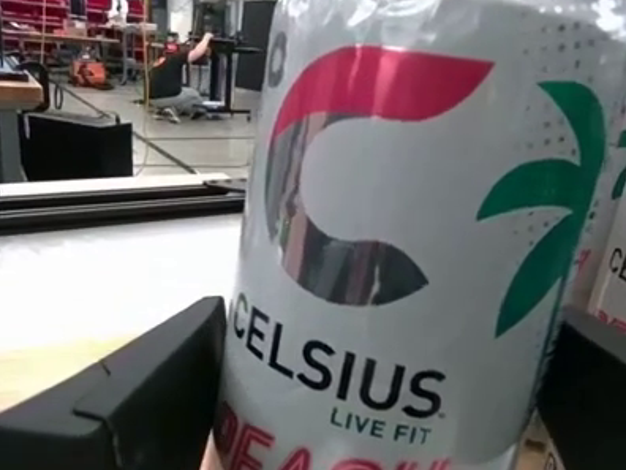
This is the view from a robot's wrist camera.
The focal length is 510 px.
**Can you tell how far the surface at (x=18, y=339) is from the camera?
1. 22cm 2. 32cm 3. 70cm 4. 48cm**
2

**What distance separates the surface at (x=307, y=328) from the camera?
1. 14cm 2. 8cm 3. 25cm**
2

**distance camera the surface at (x=509, y=16)
1. 4cm 2. 6cm**
2

